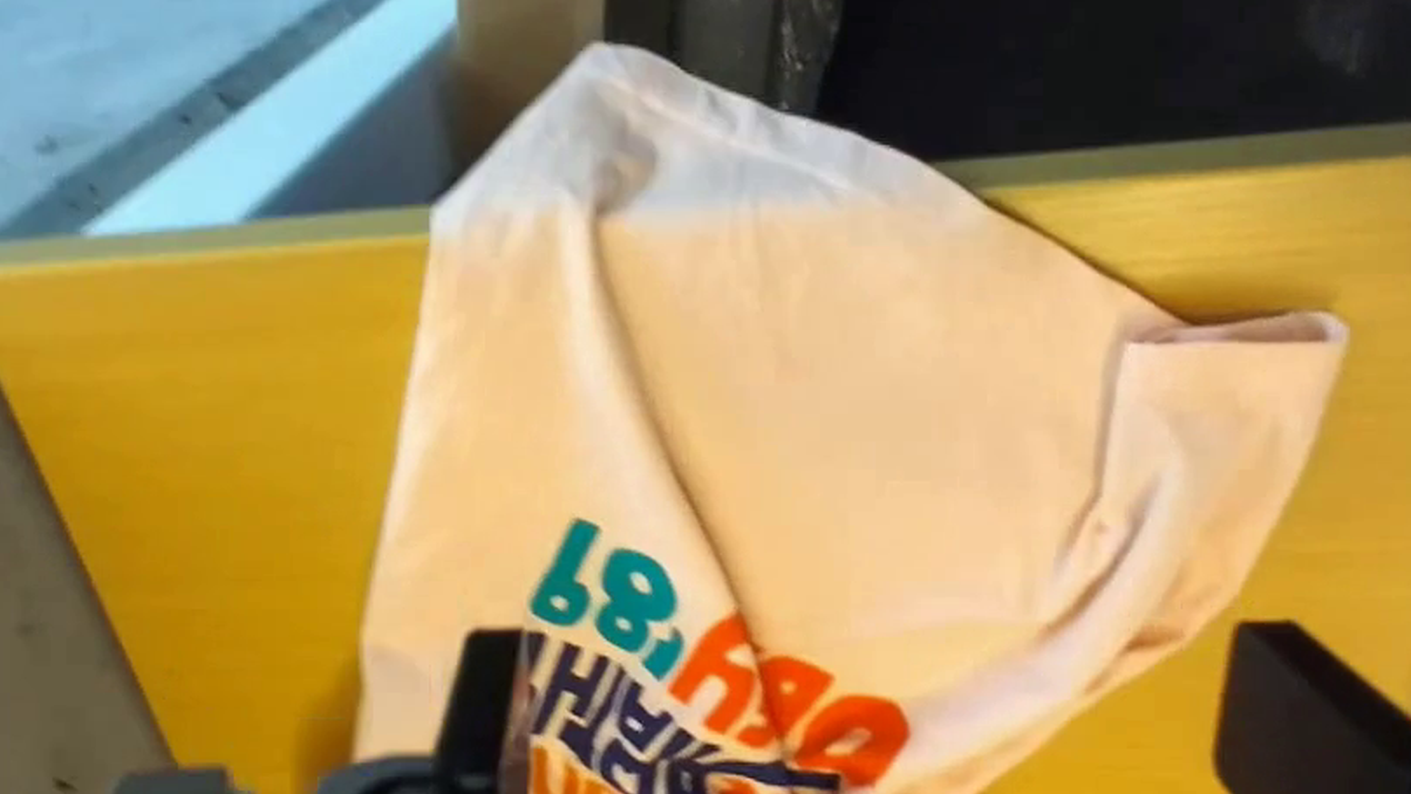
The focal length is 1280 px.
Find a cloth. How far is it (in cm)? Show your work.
Position in the image: (857, 480)
Endpoints: (409, 389), (1139, 671)
Size in the image = sqrt((1139 - 409)**2 + (671 - 389)**2) = 783 px
Actual size ~ 29.0 cm
Depth = focal length * actual size / size in the image = 1280 * 29.0 / 783 = 47.4 cm
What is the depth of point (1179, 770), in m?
0.52
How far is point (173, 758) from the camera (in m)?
0.62
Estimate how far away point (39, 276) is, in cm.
47.9
